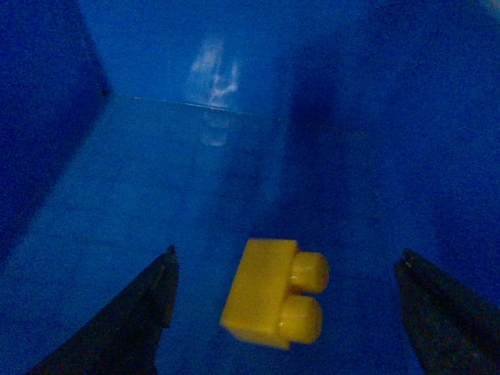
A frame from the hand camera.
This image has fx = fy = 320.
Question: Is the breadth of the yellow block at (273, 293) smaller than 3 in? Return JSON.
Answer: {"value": true}

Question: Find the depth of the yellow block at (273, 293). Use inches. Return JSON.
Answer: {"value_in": 7.4}

